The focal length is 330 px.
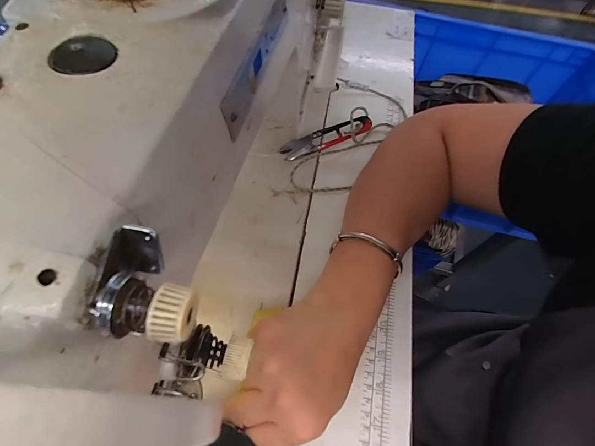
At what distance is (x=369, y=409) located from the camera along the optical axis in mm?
264

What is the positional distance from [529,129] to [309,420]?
0.267 meters

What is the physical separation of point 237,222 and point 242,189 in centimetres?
3.9

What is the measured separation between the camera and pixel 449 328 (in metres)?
0.455

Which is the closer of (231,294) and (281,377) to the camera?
(281,377)

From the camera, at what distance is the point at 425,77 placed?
0.713 meters

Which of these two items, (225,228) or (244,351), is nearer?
(244,351)

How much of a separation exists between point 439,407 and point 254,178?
0.347 meters

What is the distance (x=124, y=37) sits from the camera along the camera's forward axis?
0.390 ft

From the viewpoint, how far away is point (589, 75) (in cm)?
63.5

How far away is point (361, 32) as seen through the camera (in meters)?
0.510

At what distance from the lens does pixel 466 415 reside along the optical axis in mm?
378

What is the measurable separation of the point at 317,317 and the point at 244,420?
0.083 metres

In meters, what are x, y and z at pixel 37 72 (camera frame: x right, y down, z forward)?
(-0.085, -0.049, 0.107)

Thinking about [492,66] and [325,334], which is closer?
[325,334]

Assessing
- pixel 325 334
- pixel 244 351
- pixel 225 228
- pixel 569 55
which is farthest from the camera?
pixel 569 55

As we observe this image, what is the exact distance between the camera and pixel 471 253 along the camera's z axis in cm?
91.6

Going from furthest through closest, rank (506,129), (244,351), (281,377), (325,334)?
(506,129) > (325,334) > (281,377) > (244,351)

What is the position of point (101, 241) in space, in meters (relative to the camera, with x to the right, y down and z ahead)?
(-0.054, 0.005, 0.090)

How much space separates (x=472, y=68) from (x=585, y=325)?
64.2cm

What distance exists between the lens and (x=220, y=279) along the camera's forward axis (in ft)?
1.014

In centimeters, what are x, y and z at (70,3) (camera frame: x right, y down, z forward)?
(-8.7, -8.4, 12.6)

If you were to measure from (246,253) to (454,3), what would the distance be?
2.220m
